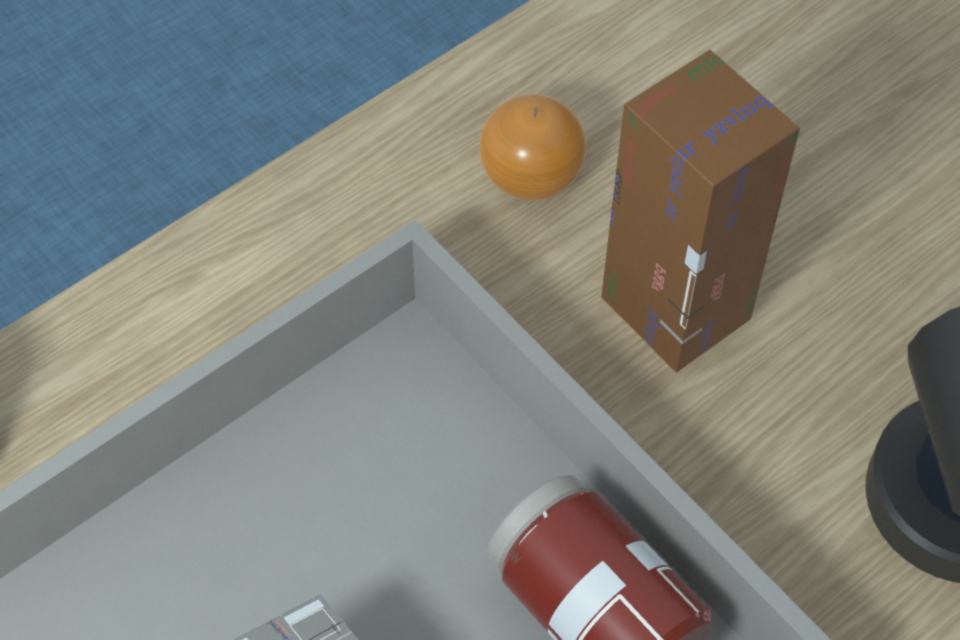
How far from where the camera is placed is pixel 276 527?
1.122 meters

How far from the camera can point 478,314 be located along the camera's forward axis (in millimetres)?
1136

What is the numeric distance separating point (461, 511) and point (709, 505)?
163mm

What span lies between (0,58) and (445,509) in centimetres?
148.8

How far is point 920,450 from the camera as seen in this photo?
1104 mm

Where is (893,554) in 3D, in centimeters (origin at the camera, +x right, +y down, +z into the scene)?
(26.8, 15.2, 111.8)

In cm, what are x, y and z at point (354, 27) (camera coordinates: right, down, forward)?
(-17.6, -41.0, 241.7)

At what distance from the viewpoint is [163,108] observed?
7.667ft

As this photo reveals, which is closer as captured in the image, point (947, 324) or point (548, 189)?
point (947, 324)

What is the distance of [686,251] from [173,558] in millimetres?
382

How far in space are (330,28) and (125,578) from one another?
1433mm

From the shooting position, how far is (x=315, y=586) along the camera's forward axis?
1100 millimetres

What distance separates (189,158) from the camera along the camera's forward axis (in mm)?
2291

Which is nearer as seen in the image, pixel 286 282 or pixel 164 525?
pixel 164 525

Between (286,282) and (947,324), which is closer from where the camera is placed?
(947,324)

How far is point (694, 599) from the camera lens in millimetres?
1024

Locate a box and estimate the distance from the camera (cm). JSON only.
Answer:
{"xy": [694, 207], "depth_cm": 104.1}

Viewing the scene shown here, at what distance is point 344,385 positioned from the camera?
118.0cm
